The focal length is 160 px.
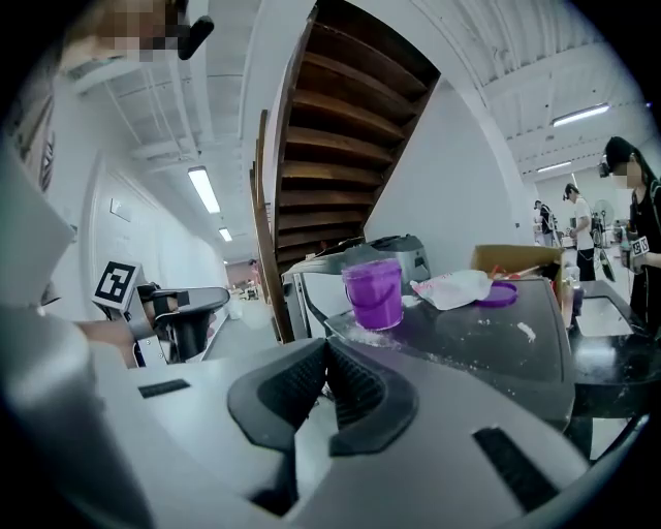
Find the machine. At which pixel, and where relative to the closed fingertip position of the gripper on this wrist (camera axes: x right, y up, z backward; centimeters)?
(413, 257), offset (69.2, 8.9, -111.5)

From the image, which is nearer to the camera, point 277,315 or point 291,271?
point 291,271

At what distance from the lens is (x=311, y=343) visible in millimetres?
98

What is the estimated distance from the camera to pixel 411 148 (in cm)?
126.4

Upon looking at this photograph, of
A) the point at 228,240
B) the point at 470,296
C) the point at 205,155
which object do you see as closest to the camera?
the point at 470,296

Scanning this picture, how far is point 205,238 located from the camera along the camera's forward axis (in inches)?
120.82

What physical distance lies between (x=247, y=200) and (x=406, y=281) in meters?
3.064

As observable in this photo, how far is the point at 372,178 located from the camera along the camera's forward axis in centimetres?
158.0

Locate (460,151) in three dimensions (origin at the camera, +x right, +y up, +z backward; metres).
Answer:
(1.077, 0.933, -0.921)

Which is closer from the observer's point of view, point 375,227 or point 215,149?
point 215,149

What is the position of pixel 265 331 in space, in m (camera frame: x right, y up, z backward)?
(-1.246, -1.303, -2.668)

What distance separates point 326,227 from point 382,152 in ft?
3.643

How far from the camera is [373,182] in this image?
1.587 metres

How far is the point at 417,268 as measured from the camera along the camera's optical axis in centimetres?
123.8

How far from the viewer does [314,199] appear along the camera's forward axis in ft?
4.870

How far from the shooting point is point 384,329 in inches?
14.64

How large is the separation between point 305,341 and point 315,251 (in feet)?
6.612

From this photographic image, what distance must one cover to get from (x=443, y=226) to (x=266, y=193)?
1926 mm
